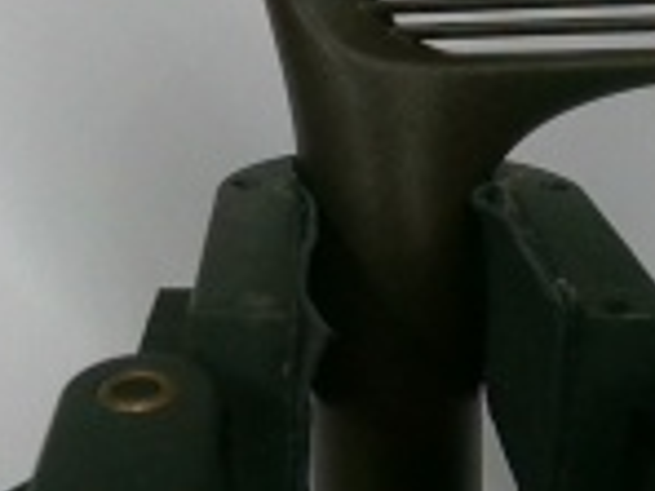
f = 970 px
Prompt: The point at (x=19, y=404) is it farther from camera than the point at (x=559, y=267)?
Response: Yes

Prompt: The point at (x=356, y=174) is how far from the camera? (in mm)
Response: 90 millimetres

Prompt: The point at (x=312, y=223) and the point at (x=19, y=404): distance? (in mm)
Response: 94 millimetres

Prompt: Find the distance between the point at (x=502, y=303) and the camera. (in mm)
Response: 88 millimetres

Prompt: How far is the point at (x=59, y=360) from where the picture was taken? (in mm)
Response: 166 millimetres

Prompt: What's the distance to the point at (x=329, y=152) from the camera position? (in mm)
Response: 91 millimetres

Prompt: Estimate the distance from the camera to the point at (x=312, y=223). (in mm)
Response: 91 millimetres

